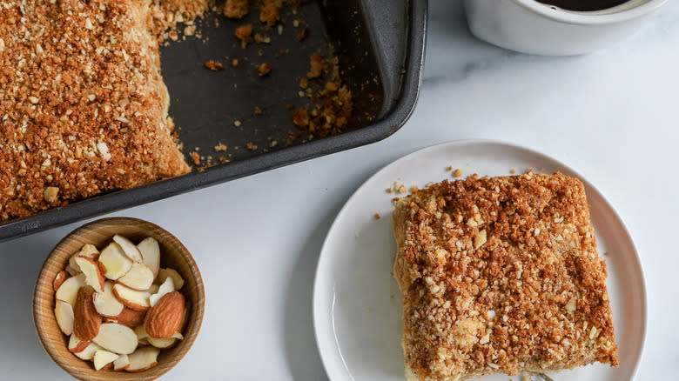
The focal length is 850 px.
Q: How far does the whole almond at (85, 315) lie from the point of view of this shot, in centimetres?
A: Roughly 36.3 cm.
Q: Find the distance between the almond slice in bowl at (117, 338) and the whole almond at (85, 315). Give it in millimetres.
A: The distance is about 17 mm.
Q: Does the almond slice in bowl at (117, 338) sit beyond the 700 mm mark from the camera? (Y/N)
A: N
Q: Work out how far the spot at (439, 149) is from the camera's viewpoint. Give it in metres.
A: Its depth is about 0.394 m.
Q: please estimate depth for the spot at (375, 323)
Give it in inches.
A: I'd say 15.6 in.
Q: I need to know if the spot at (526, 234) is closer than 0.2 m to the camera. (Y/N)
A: N
